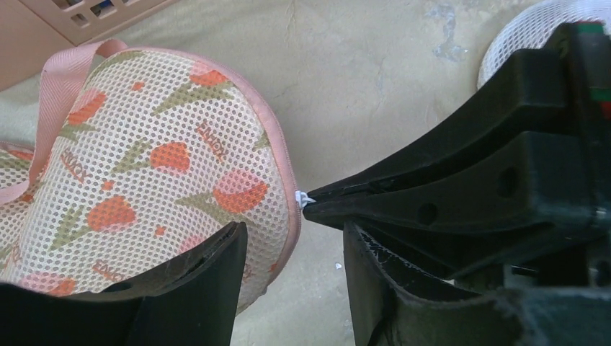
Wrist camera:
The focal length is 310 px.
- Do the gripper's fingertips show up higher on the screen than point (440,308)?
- Yes
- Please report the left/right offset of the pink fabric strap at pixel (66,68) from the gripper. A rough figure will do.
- Left: 13 cm
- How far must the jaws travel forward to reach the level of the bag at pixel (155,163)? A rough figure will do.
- ~3 cm
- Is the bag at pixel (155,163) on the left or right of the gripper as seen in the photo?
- Left
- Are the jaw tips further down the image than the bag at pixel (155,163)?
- Yes
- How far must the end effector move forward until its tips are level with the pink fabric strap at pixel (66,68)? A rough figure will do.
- ~8 cm
